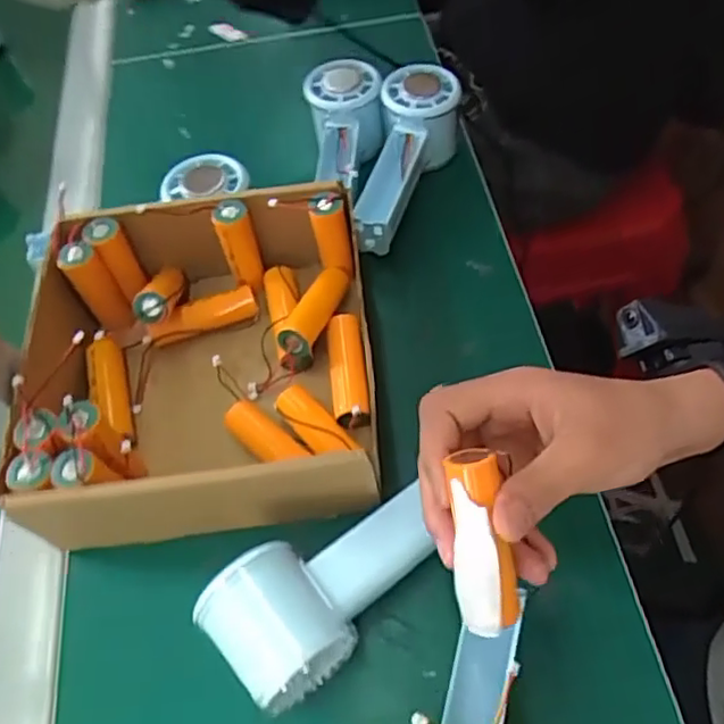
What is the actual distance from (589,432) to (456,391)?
0.06 metres

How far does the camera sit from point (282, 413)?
0.41 meters

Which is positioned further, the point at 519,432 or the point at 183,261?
the point at 183,261

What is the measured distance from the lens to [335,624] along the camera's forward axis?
0.32m

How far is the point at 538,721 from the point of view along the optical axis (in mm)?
326

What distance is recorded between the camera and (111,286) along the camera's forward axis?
44.4 cm

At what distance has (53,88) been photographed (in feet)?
2.46

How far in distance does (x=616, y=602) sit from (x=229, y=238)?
30.3 centimetres

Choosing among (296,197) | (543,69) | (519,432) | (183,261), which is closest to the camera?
(519,432)

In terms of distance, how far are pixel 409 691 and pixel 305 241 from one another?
0.28 meters

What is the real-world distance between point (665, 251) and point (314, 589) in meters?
0.63

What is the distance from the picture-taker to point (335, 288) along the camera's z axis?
1.484 ft

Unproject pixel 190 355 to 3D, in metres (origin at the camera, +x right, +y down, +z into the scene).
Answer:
(-0.112, -0.005, 0.459)

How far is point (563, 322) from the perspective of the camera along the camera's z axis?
2.616 ft

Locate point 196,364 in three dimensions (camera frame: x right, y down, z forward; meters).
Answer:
(-0.108, 0.001, 0.461)

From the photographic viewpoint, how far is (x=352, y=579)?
336mm

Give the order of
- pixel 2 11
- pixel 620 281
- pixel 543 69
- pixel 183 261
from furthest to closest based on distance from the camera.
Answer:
pixel 620 281, pixel 2 11, pixel 543 69, pixel 183 261

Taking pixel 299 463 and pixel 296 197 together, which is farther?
pixel 296 197

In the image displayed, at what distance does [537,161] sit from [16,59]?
0.53m

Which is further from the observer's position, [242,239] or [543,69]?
[543,69]

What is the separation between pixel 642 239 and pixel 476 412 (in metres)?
0.56

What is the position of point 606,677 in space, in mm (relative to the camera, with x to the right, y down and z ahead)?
(119, 154, 334)

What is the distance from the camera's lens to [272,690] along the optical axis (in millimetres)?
305
